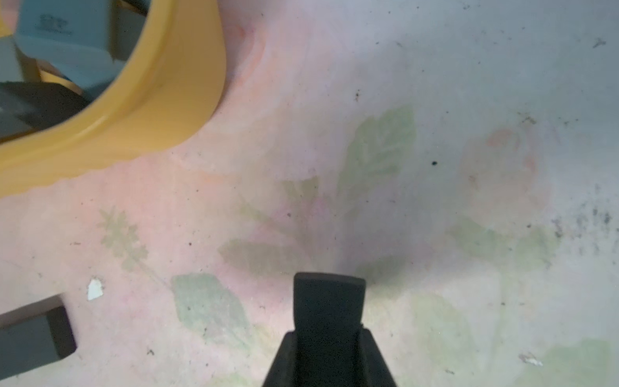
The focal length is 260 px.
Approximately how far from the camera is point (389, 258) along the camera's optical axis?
0.134 m

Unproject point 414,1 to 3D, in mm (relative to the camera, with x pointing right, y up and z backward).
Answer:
(53, 90, -129)

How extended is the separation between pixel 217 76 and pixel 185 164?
1.94 inches

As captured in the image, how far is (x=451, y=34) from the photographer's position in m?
0.128

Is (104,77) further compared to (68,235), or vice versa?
(68,235)

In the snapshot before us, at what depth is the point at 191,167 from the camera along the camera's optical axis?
0.144 m

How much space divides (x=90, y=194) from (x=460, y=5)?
0.216 metres

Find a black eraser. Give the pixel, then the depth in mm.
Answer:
[328,301], 88 mm

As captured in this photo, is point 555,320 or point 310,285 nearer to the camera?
point 310,285

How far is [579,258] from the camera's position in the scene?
0.404 ft

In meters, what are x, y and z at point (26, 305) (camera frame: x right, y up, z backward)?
(-0.160, -0.059, -0.158)

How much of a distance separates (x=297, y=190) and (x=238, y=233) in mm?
38

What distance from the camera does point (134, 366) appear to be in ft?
0.494

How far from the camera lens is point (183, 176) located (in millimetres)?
145

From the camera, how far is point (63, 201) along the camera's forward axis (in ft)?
0.505

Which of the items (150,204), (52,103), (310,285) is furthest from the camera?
(150,204)

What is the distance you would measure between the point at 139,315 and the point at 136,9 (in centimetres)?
14.3

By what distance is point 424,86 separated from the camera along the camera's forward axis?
130 millimetres
